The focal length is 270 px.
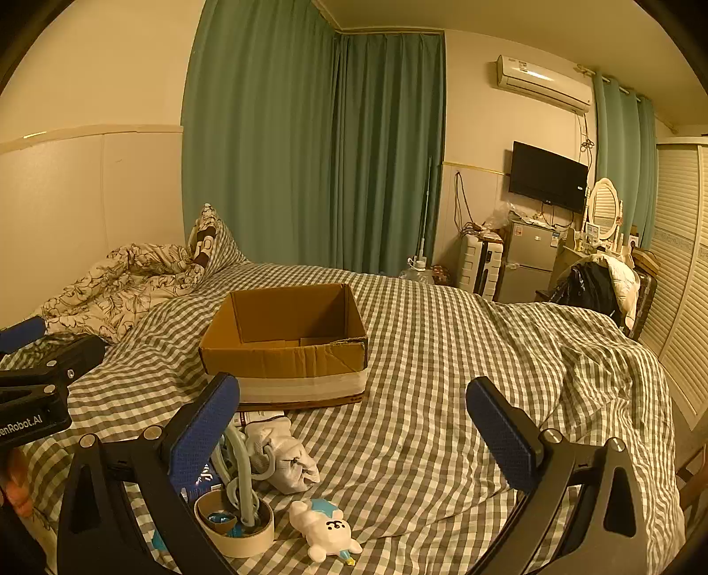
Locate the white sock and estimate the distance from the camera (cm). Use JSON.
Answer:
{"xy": [288, 460], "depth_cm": 22.6}

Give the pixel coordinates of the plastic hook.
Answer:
[241,469]

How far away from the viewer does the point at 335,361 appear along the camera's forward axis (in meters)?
0.33

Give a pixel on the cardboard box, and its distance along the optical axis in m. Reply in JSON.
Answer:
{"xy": [288, 350], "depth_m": 0.311}

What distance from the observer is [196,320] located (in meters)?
0.50

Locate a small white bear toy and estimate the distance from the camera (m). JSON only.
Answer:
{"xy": [325, 529], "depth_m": 0.174}

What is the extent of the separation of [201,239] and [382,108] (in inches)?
79.76

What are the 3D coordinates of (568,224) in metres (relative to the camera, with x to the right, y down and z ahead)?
(1.834, -0.615, 1.737)

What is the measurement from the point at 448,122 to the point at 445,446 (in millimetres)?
2319

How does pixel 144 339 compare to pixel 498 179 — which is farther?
pixel 498 179

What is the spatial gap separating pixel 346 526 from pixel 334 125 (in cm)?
250.3

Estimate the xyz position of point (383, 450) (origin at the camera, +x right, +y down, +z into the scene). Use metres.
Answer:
(0.037, 0.189, 0.298)

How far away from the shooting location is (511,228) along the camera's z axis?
5.412ft

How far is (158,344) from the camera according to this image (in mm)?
399

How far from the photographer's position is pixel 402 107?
1.87 m

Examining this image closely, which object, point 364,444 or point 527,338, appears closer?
point 364,444

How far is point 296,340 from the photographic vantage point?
0.52 meters

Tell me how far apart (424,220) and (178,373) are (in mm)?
2220

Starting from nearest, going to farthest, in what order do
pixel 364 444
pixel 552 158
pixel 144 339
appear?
pixel 364 444 → pixel 144 339 → pixel 552 158

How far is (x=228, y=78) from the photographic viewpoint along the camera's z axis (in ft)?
2.74

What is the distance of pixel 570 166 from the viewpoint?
1.52 meters
